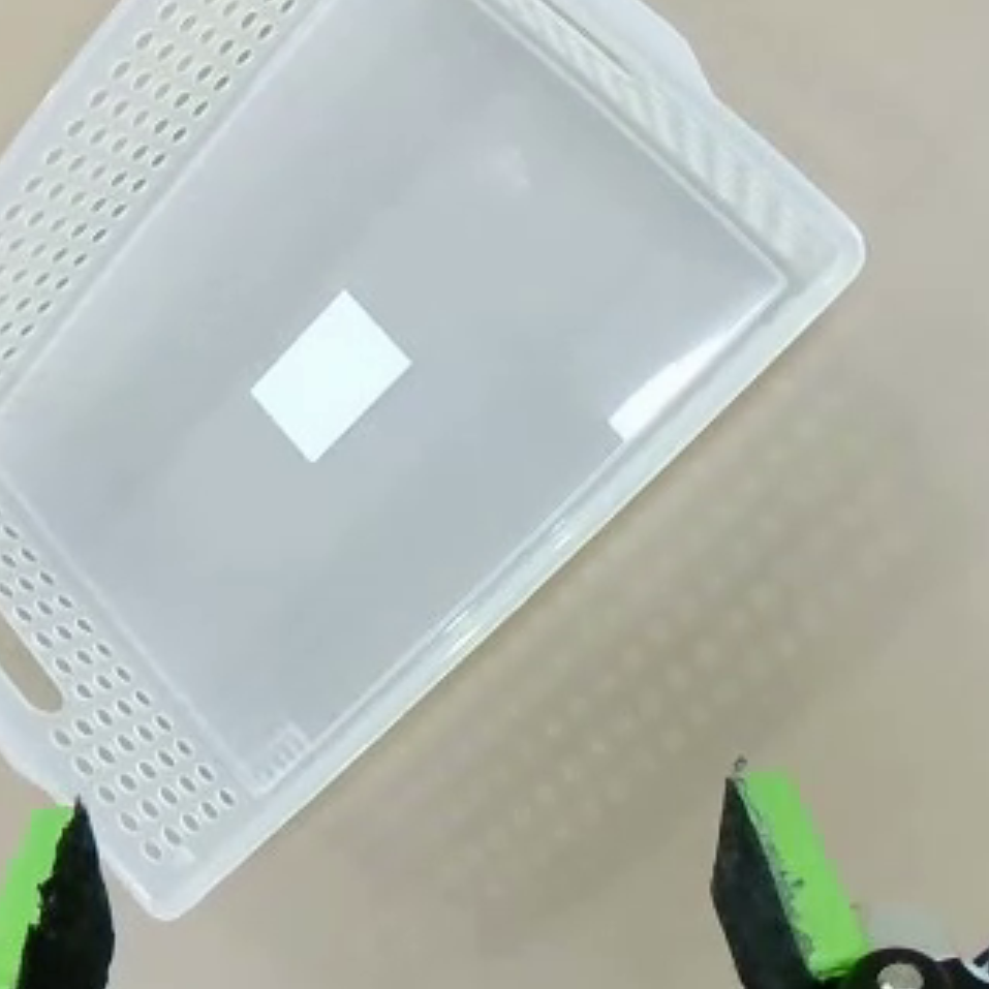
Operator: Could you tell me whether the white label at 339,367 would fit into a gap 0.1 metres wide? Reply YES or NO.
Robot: YES
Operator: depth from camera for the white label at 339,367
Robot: 14.9 inches
